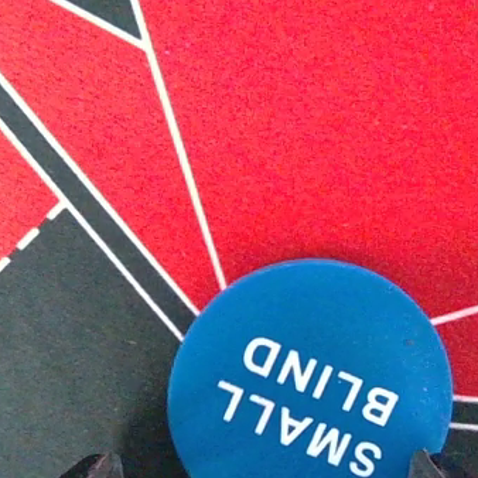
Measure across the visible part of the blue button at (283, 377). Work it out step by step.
Real size ≈ 4.5 cm
Edge pixels: (201, 315), (408, 473)
Size in pixels = √((408 − 201)² + (473 − 315)²) = 260 px
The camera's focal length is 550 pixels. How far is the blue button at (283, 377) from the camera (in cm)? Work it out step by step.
Distance from the camera = focal length × real size / size in pixels = 550 × 4.5 / 260 = 9.5 cm
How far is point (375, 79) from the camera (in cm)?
9.5
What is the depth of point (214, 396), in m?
0.094
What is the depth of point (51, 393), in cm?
9.9
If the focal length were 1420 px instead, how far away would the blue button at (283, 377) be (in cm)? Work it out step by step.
Distance from the camera = focal length × real size / size in pixels = 1420 × 4.5 / 260 = 24.6 cm
